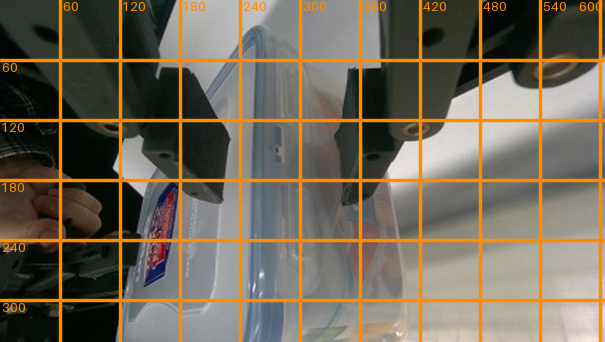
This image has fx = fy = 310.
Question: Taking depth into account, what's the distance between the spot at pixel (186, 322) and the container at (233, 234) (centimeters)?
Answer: approx. 6.1 centimeters

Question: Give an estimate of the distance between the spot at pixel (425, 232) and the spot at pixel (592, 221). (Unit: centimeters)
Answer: approx. 11.3 centimeters

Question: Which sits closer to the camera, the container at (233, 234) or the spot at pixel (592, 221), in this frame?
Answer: the container at (233, 234)

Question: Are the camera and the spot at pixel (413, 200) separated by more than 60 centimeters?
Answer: nope

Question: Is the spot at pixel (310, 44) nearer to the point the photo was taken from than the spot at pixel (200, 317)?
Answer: nope

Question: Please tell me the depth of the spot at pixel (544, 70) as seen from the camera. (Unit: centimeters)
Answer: approx. 6.1 centimeters

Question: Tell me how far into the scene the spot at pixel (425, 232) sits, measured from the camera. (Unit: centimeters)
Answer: approx. 27.9 centimeters

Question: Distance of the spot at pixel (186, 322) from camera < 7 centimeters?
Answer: nope

